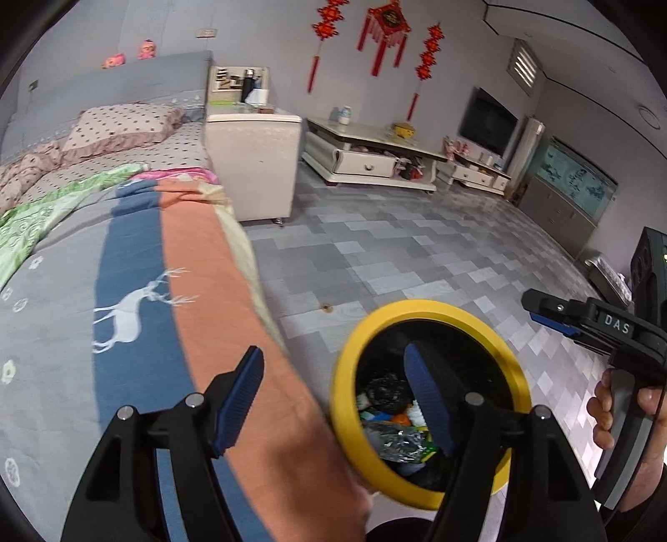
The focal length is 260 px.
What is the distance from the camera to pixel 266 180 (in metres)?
1.16

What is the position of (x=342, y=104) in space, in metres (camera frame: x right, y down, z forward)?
(0.087, -1.750, 2.046)

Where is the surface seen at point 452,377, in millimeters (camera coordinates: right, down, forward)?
(45, 35, 86)

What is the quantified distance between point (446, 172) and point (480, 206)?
666 millimetres

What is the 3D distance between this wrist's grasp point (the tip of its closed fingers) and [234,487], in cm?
16.4

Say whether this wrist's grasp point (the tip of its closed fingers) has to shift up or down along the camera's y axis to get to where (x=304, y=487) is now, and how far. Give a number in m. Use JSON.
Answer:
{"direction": "down", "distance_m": 0.147}

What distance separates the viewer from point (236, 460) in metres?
0.17

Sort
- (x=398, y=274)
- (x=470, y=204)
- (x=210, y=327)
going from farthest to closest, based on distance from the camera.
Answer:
(x=470, y=204) → (x=398, y=274) → (x=210, y=327)

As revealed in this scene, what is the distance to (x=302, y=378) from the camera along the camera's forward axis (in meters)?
0.78

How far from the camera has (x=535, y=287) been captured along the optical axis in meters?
1.64

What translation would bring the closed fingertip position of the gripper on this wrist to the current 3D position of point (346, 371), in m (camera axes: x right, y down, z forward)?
(0.013, 0.053, 0.117)

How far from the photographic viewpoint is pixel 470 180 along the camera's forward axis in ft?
10.43

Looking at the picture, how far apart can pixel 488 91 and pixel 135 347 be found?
4404mm

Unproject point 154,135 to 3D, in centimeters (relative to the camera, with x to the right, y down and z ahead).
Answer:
(-94.7, -78.9, 93.8)

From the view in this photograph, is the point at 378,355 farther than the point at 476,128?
No

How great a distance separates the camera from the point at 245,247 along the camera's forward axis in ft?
1.39

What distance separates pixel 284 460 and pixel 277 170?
1.22 metres

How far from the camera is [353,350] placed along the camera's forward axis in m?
0.27

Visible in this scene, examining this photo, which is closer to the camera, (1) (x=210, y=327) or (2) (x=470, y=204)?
(1) (x=210, y=327)

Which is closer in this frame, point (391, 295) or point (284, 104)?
point (391, 295)

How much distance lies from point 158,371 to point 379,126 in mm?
2906

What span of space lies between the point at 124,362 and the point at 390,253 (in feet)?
4.48

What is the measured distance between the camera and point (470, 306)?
1248 millimetres

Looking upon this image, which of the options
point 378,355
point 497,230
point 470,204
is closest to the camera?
point 378,355

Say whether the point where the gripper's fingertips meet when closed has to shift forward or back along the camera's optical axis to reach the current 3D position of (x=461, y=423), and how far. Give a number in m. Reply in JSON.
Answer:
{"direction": "back", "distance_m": 0.064}

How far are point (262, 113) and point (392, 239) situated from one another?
1049 millimetres

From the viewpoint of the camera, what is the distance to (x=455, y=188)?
308.1cm
